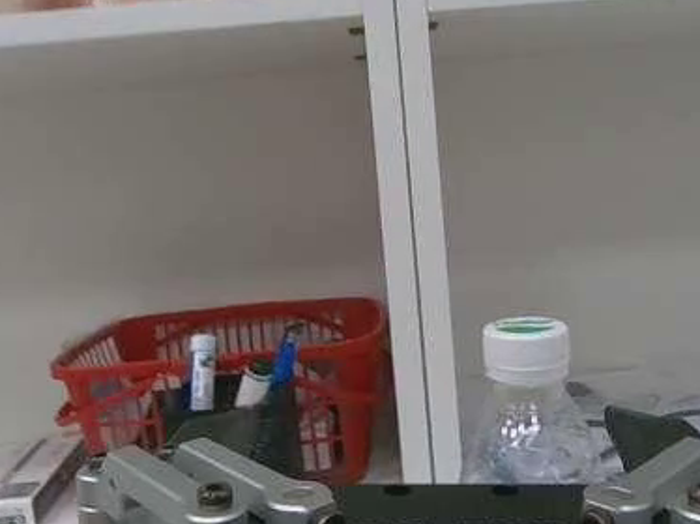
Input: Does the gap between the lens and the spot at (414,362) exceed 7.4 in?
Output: Yes
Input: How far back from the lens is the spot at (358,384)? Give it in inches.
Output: 21 in
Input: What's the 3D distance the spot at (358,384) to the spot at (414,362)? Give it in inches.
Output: 4 in
